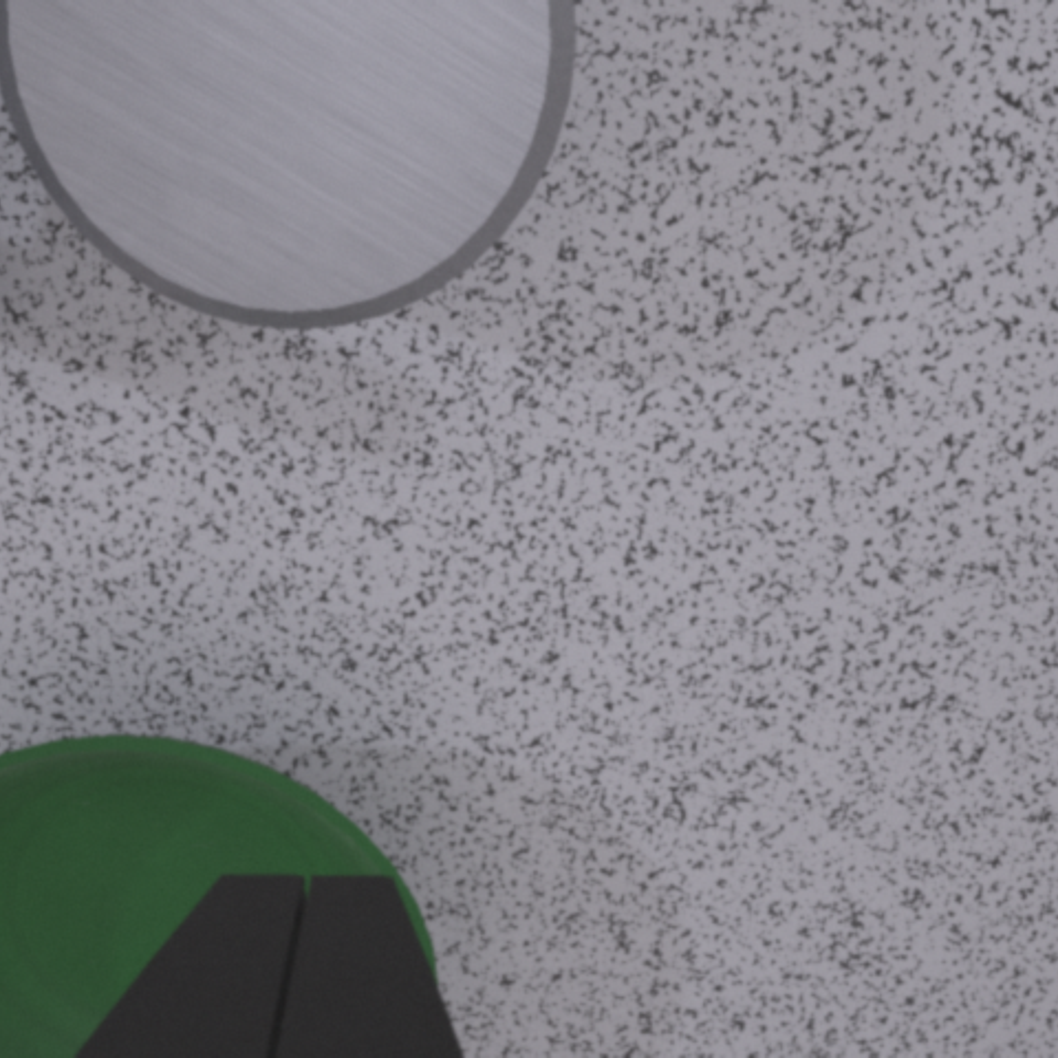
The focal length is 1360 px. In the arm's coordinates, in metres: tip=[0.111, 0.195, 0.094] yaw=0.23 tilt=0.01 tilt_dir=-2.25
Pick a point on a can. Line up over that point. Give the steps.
Can: at (287, 139)
Where the gripper would land: (394, 364)
Offset right in the picture ~ -0.014 m
Offset up in the picture ~ 0.044 m
Picture right, in the arm's axes = (cos(yaw), sin(yaw)) = (cos(0.23), sin(0.23)) = (0.974, 0.228)
Picture up, in the arm's axes = (-sin(yaw), cos(yaw)) = (-0.228, 0.974)
Move = offset right * picture right + offset up * picture up = -0.014 * (0.974, 0.228) + 0.044 * (-0.228, 0.974) = (-0.024, 0.040) m
Target = tip + move = (0.111, 0.195) + (-0.024, 0.040) = (0.087, 0.235) m
Length of the move = sqrt((-0.024)**2 + 0.040**2) = 0.047 m
Lined up before moving (within 0.02 m)? 0.047 >= 0.02, so no
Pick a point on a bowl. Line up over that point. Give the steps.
Bowl: at (67, 887)
Where the gripper would land: (394, 364)
Offset right in the picture ~ -0.070 m
Offset up in the picture ~ -0.116 m
Picture right, in the arm's axes = (cos(yaw), sin(yaw)) = (cos(0.23), sin(0.23)) = (0.974, 0.228)
Picture up, in the arm's axes = (-sin(yaw), cos(yaw)) = (-0.228, 0.974)
Move = offset right * picture right + offset up * picture up = -0.070 * (0.974, 0.228) + (-0.116) * (-0.228, 0.974) = (-0.042, -0.129) m
Target = tip + move = (0.111, 0.195) + (-0.042, -0.129) = (0.069, 0.066) m
Length of the move = sqrt((-0.042)**2 + (-0.129)**2) = 0.136 m
Lined up before moving (within 0.02 m)? 0.136 >= 0.02, so no
